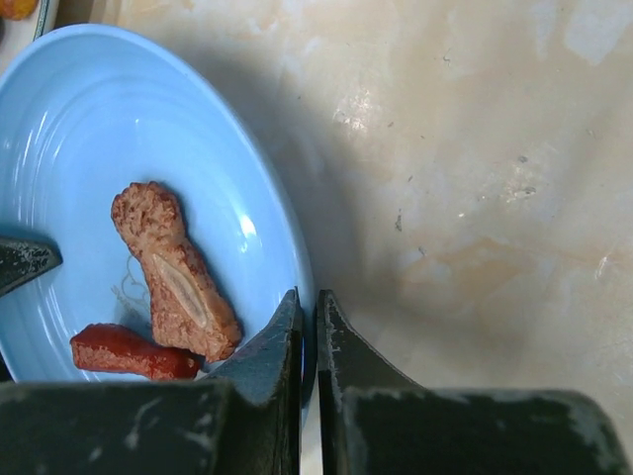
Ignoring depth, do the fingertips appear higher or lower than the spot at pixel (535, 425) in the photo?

higher

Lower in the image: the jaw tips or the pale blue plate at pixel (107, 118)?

the jaw tips

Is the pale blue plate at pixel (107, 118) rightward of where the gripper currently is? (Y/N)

N

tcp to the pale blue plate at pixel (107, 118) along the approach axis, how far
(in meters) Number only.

0.078

